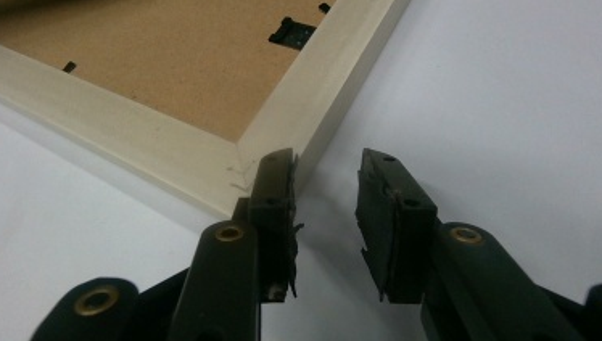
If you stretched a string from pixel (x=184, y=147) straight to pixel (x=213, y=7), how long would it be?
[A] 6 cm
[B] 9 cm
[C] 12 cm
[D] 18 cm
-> C
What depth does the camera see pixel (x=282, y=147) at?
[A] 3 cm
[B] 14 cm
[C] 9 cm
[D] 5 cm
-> B
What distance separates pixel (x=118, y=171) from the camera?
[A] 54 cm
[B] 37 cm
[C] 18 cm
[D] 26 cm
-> C
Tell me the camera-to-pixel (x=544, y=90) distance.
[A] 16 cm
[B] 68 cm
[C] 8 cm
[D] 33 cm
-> A
